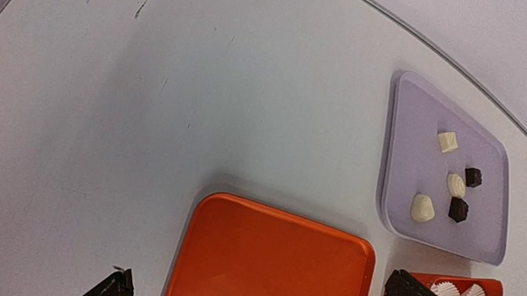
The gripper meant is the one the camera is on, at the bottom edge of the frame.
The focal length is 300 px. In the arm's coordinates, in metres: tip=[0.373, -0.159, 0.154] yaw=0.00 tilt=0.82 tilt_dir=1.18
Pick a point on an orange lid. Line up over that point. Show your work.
Orange lid: pixel (269, 280)
Where the gripper would land: (191, 256)
Gap right in the picture ≈ 0.067 m
Gap up in the picture ≈ -0.022 m
Picture right, in the arm's axes = (cos(yaw), sin(yaw)) = (cos(0.00), sin(0.00)) = (1.000, 0.000)
Picture up, in the arm's axes = (-sin(yaw), cos(yaw)) = (0.000, 1.000)
Move = gap right × picture right + gap up × picture up = 0.067 × (1.000, 0.000) + (-0.022) × (0.000, 1.000) = (0.067, -0.022) m
Goal = tip + move = (0.373, -0.159) + (0.067, -0.022) = (0.440, -0.181) m
Length of the move = √(0.067² + (-0.022)²) = 0.071 m
Lined up to begin with (within 0.02 m)? 0.071 ≥ 0.02, so no
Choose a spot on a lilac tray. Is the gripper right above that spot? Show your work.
Lilac tray: pixel (417, 167)
Where the gripper would land: (191, 256)
Gap right in the picture ≈ 0.264 m
Gap up in the picture ≈ 0.089 m
Picture right, in the arm's axes = (cos(yaw), sin(yaw)) = (cos(0.00), sin(0.00)) = (1.000, 0.000)
Picture up, in the arm's axes = (-sin(yaw), cos(yaw)) = (0.000, 1.000)
Move = gap right × picture right + gap up × picture up = 0.264 × (1.000, 0.000) + 0.089 × (0.000, 1.000) = (0.264, 0.089) m
Goal = tip + move = (0.373, -0.159) + (0.264, 0.089) = (0.637, -0.070) m
Length of the move = √(0.264² + 0.089²) = 0.279 m
Lined up (within 0.02 m)? 0.279 ≥ 0.02, so no
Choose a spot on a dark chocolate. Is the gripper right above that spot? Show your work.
Dark chocolate: pixel (457, 212)
Where the gripper would land: (191, 256)
Gap right in the picture ≈ 0.329 m
Gap up in the picture ≈ 0.029 m
Picture right, in the arm's axes = (cos(yaw), sin(yaw)) = (cos(0.00), sin(0.00)) = (1.000, 0.000)
Picture up, in the arm's axes = (-sin(yaw), cos(yaw)) = (0.000, 1.000)
Move = gap right × picture right + gap up × picture up = 0.329 × (1.000, 0.000) + 0.029 × (0.000, 1.000) = (0.329, 0.029) m
Goal = tip + move = (0.373, -0.159) + (0.329, 0.029) = (0.702, -0.130) m
Length of the move = √(0.329² + 0.029²) = 0.330 m
Lined up (within 0.02 m)? 0.330 ≥ 0.02, so no
